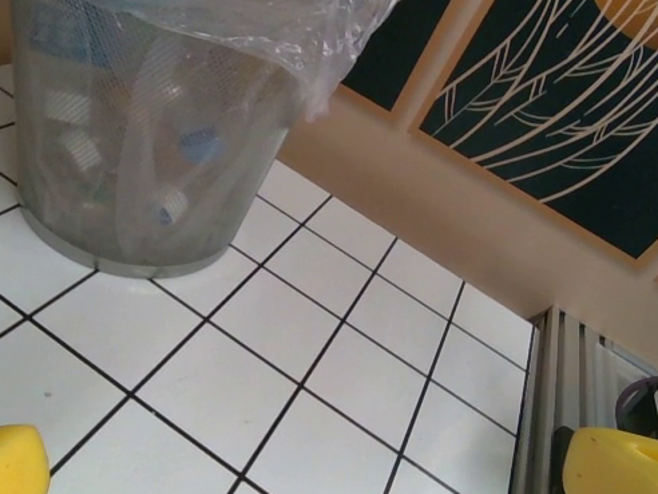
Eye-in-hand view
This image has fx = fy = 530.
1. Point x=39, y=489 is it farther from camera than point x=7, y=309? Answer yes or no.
no
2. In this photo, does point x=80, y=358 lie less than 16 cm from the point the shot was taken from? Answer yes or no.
no
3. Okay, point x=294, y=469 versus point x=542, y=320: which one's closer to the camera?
point x=294, y=469
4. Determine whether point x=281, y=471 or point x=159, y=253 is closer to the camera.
point x=281, y=471
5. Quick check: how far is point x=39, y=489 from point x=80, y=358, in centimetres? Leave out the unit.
32.4
